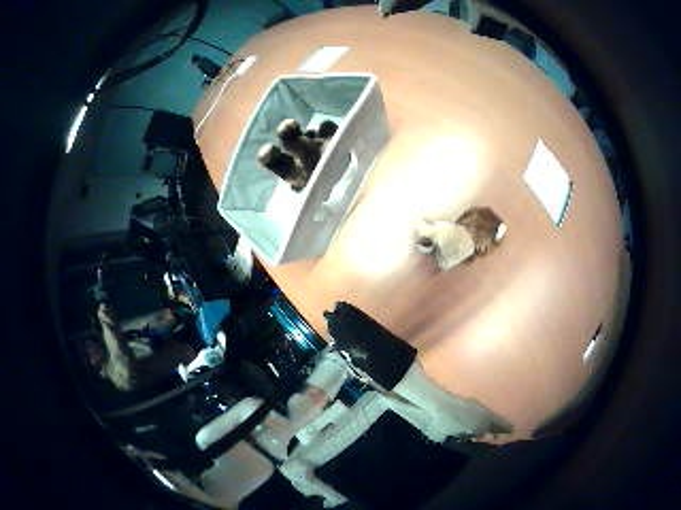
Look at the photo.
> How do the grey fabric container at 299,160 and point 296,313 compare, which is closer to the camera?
the grey fabric container at 299,160
